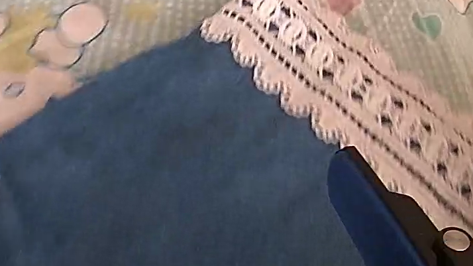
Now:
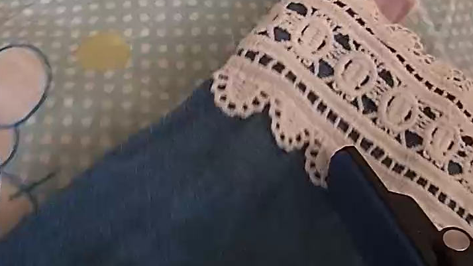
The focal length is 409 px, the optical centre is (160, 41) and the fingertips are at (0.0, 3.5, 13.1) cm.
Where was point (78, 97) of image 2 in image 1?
[123, 33]
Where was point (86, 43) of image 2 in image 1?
[132, 6]
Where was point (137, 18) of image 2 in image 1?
out of view
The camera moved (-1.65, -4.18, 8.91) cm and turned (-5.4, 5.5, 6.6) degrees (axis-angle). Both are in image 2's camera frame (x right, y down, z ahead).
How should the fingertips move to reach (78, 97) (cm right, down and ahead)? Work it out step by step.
In image 1: (123, 33)
Lens distortion: small
With the camera's turn undone = (123, 33) rotated by (5.4, -5.5, -6.6) degrees = (80, 1)
Parallax in y = 1 - 97 = -96 px
Pixels from centre = 1 - 41 = -40 px
Depth = (focal length · move down - pixels from centre · move ahead) / parallax = (409 · (-4.18) - (-40) · 8.91) / (-96) = (-1709.62 - (-356.4)) / (-96) = -1353.22 / (-96) = 14.1 cm
Right of the camera = (x - centre x) · depth / focal length = (78 - 160) · 14.1 / 409 = -2.8 cm
Down from the camera = (y - centre y) · depth / focal length = (97 - 41) · 14.1 / 409 = 1.9 cm
Offset = (right, down, depth) - fingertips = (-2.8, 1.9, 14.1) - (0.0, 3.5, 13.1) = (-2.8, -1.6, 1.0) cm
Between the fingers? maybe
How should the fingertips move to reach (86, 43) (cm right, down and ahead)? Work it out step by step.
In image 1: (132, 6)
Lens distortion: small
With the camera's turn undone = (132, 6) rotated by (5.4, -5.5, -6.6) degrees = (85, -28)
Parallax in y = -28 - 43 = -71 px
Pixels from centre = -28 - 41 = -69 px
Depth = (focal length · move down - pixels from centre · move ahead) / parallax = (409 · (-4.18) - (-69) · 8.91) / (-71) = (-1709.62 - (-614.79)) / (-71) = -1094.83 / (-71) = 15.4 cm
Right of the camera = (x - centre x) · depth / focal length = (86 - 160) · 15.4 / 409 = -2.8 cm
Down from the camera = (y - centre y) · depth / focal length = (43 - 41) · 15.4 / 409 = 0.1 cm
Offset = (right, down, depth) - fingertips = (-2.8, 0.1, 15.4) - (0.0, 3.5, 13.1) = (-2.8, -3.4, 2.3) cm
Between the fingers? no
